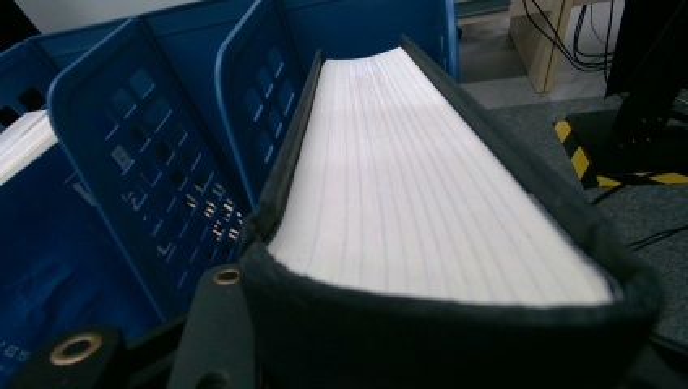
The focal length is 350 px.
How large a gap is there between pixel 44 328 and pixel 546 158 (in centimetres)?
133.2

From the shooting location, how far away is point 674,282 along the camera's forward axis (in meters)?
0.865

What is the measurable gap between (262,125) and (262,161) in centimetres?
1.6

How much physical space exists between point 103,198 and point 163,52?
3.83 inches

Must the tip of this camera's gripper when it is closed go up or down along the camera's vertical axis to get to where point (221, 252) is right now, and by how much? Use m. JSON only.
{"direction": "down", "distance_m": 0.037}

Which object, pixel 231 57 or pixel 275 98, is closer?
pixel 231 57

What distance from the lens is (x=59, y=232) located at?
185 millimetres

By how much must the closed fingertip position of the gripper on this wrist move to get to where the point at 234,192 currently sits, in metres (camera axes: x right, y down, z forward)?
(-0.096, -0.008, 0.170)

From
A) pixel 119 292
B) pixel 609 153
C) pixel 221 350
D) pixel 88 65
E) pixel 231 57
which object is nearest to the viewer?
pixel 221 350

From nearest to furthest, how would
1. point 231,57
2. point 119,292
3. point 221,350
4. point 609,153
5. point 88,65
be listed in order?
1. point 221,350
2. point 231,57
3. point 88,65
4. point 119,292
5. point 609,153

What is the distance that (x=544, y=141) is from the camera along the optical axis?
4.069 ft

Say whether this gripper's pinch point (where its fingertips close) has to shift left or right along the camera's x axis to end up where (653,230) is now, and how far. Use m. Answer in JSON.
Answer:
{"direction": "right", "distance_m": 0.843}

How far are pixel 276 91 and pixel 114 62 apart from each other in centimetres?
8.6

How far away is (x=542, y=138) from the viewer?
1.254 metres

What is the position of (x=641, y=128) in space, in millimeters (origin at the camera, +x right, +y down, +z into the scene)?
(921, -202, 1078)

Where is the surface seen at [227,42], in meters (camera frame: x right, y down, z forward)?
(-0.044, -0.058, 0.133)

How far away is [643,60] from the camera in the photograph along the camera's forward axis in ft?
3.163

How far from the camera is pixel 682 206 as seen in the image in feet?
3.240

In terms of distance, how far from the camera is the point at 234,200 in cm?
28.1

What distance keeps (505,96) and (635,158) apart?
52.3 centimetres

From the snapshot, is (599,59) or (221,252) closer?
(221,252)

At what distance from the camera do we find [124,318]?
22.1cm

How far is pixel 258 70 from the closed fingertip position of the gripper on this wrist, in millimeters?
90

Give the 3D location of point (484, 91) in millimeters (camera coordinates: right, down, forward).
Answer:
(603, -439, 1498)

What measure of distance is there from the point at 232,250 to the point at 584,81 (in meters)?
1.619

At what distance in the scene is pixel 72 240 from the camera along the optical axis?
0.191 meters

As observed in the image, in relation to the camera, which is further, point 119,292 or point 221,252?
point 221,252
